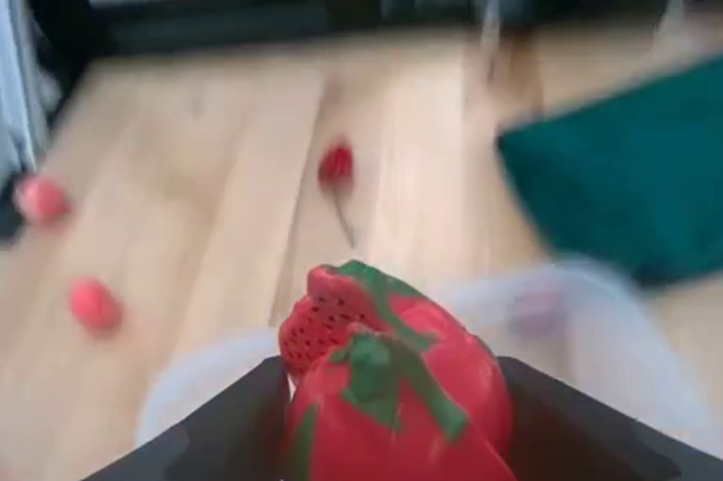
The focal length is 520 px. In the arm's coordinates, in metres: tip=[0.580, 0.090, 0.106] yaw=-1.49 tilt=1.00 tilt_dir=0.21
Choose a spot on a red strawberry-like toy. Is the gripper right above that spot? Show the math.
Red strawberry-like toy: pixel (391, 411)
Spot straight below the gripper: (396, 375)
Error right in the picture: about 0.002 m
Error up in the picture: about -0.017 m
Picture right, in the arm's axes = (cos(yaw), sin(yaw)) = (cos(-1.49), sin(-1.49)) = (0.081, -0.997)
Picture up, in the arm's axes = (-sin(yaw), cos(yaw)) = (0.997, 0.081)
Move = error right * picture right + error up * picture up = 0.002 * (0.081, -0.997) + (-0.017) * (0.997, 0.081) = (-0.017, -0.003) m
Goal = tip + move = (0.580, 0.090) + (-0.017, -0.003) = (0.563, 0.087) m
Distance to move = sqrt((-0.017)^2 + (-0.003)^2) = 0.017 m
Lined up (within 0.02 m)? 0.017 < 0.02, so yes
